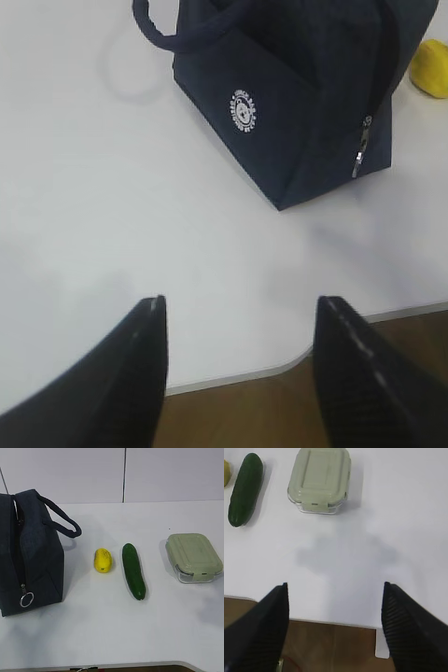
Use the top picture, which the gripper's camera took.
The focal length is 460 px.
Q1. In end-effector terms, how much left/right and up/down until the tool tip points at the lunch bag @ x=308, y=103, in mm?
A1. 39 mm right; 38 mm up

Q2. How far into the scene is the lunch bag @ x=308, y=103, counting from the camera, in mm?
A2. 266 mm

